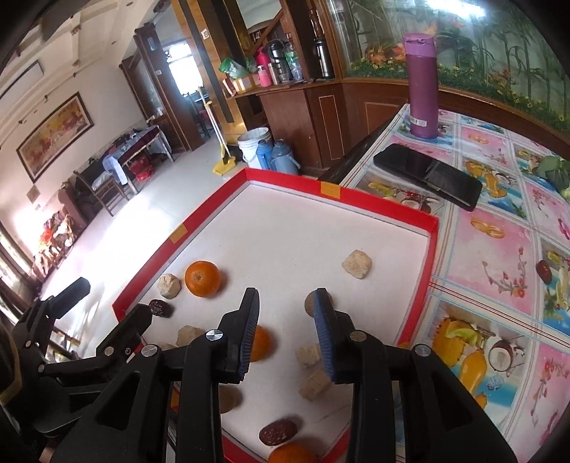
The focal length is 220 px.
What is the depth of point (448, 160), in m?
0.277
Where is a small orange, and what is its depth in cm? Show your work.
Pixel: (202, 279)
Opposite edges: (202, 260), (202, 297)
Size in the image = 297 − 260 = 37 px
Actual size ≈ 3.4 cm
Distance = focal length × actual size / size in the image = 220 × 3.4 / 37 = 20.2 cm
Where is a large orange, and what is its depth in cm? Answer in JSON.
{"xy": [262, 339], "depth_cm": 14.8}
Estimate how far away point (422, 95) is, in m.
0.283
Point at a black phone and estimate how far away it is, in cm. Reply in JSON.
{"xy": [434, 176], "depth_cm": 24.3}
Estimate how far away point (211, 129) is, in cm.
344.5
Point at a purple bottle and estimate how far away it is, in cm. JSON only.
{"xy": [426, 113], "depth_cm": 30.3}
